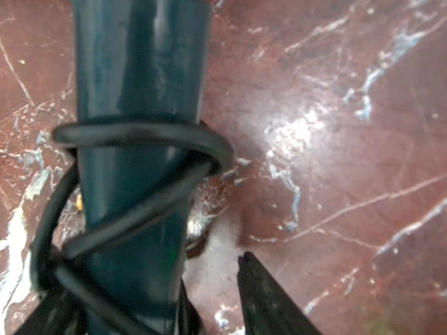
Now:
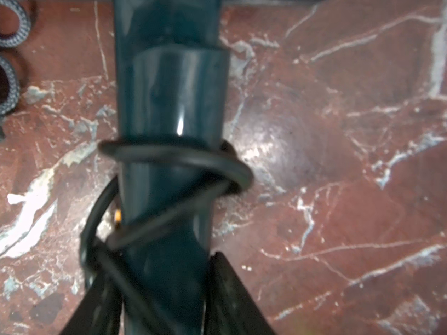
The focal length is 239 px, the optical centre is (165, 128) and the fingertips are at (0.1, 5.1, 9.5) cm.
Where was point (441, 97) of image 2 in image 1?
out of view
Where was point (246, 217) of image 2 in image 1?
[218, 203]
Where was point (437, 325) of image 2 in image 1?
out of view
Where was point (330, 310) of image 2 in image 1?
[367, 290]
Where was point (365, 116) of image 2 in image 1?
[308, 44]
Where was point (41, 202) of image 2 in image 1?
[22, 241]
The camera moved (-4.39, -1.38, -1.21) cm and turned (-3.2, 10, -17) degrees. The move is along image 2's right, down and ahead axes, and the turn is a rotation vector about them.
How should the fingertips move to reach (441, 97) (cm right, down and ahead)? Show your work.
In image 1: out of view, so can't triangulate
Depth by eye ≈ 9.7 cm
Right of the camera = (x - centre x) × depth / focal length = (441 - 165) × 9.7 / 239 = 11.2 cm
Down from the camera = (y - centre y) × depth / focal length = (97 - 128) × 9.7 / 239 = -1.3 cm
From the fingertips = (right, down, depth) - fingertips = (11.2, -1.3, 9.7) - (0.1, 5.1, 9.5) = (11.1, -6.4, 0.2) cm
If I closed now, would that point be between the fingertips? no
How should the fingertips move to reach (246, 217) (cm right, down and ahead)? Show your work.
In image 1: (218, 203)
Lens distortion: small
Without the rotation = (218, 203) rotated by (3.2, -10, 17) degrees = (154, 193)
Parallax in x = 154 - 246 = -92 px
Pixels from centre = 154 - 165 = -11 px
Depth = (focal length × move right - pixels from centre × move ahead) / parallax = (239 × (-4.39) - (-11) × (-1.21)) / (-92) = (-1049.21 - 13.31) / (-92) = -1062.52 / (-92) = 11.5 cm
Right of the camera ≈ 3.9 cm
Down from the camera ≈ 4.0 cm
From the fingertips = (right, down, depth) - fingertips = (3.9, 4.0, 11.5) - (0.1, 5.1, 9.5) = (3.8, -1.1, 2.0) cm
If I closed now, would that point be between the fingertips? no
